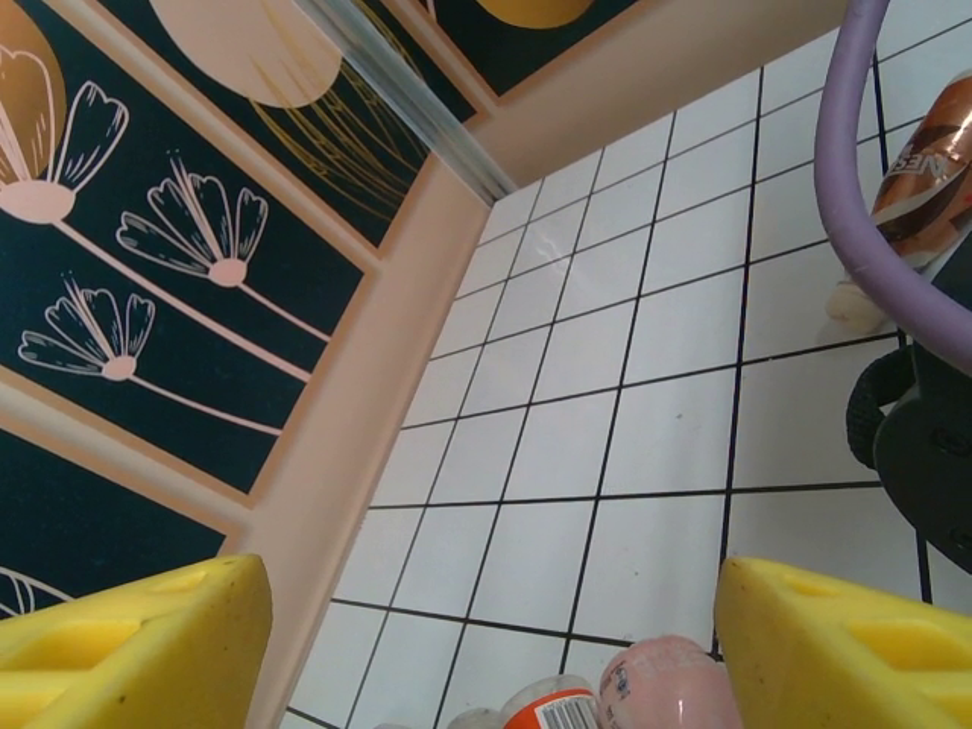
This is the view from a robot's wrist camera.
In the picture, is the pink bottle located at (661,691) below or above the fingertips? below
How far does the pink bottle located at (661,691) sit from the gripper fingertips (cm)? 22.7 cm
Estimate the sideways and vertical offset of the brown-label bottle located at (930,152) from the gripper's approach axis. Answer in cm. right 26.3 cm; up 3.0 cm
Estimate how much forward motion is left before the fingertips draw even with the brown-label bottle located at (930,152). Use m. 0.307 m
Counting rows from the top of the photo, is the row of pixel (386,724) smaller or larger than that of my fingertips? larger
